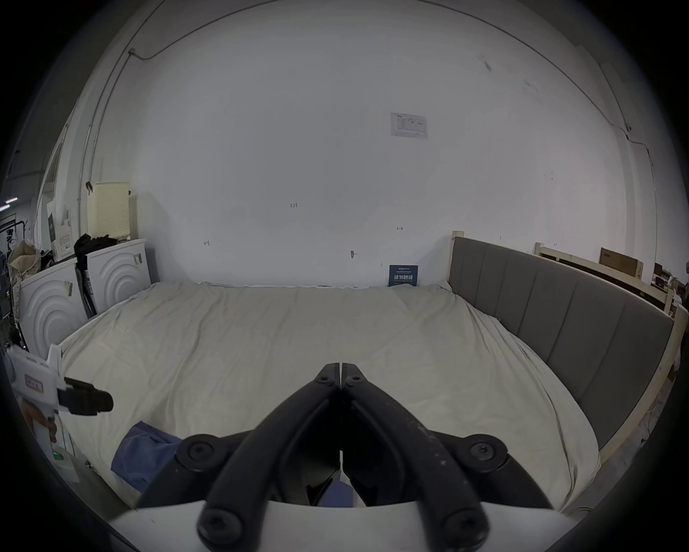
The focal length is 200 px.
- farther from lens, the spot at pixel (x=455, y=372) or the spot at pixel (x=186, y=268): spot at pixel (x=186, y=268)
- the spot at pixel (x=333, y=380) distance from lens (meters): 0.090
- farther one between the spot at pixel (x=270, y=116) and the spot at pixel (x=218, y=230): spot at pixel (x=218, y=230)
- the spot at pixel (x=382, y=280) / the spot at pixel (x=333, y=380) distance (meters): 1.153
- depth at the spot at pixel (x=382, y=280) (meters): 1.219
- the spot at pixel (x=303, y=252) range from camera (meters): 1.182
